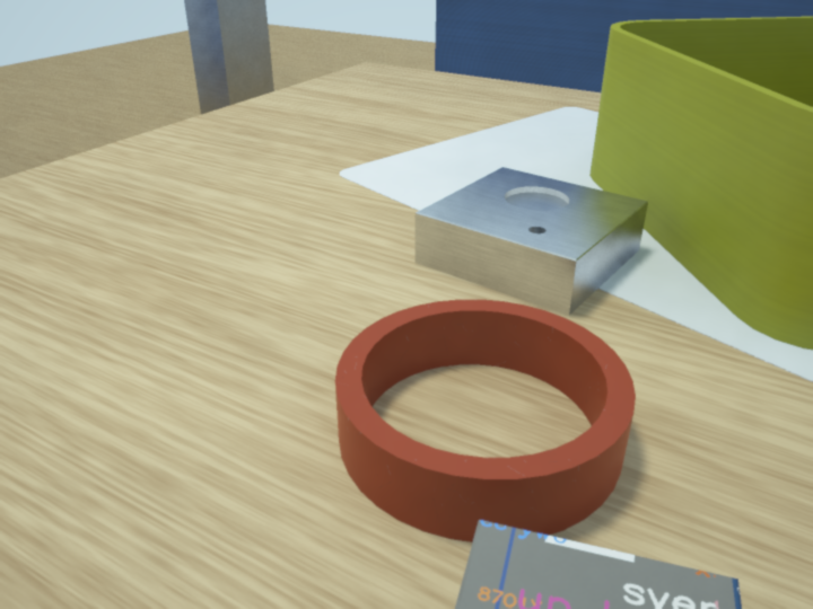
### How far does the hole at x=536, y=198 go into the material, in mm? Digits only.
3

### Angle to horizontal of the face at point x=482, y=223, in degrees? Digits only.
0

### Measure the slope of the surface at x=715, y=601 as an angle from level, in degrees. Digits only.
0

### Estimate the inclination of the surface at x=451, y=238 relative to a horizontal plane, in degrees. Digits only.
90

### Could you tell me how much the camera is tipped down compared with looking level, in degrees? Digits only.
31

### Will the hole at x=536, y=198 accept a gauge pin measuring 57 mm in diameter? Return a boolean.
False

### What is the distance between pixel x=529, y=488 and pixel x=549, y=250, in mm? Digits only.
129

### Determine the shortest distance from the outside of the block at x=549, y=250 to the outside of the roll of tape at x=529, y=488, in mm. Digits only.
39

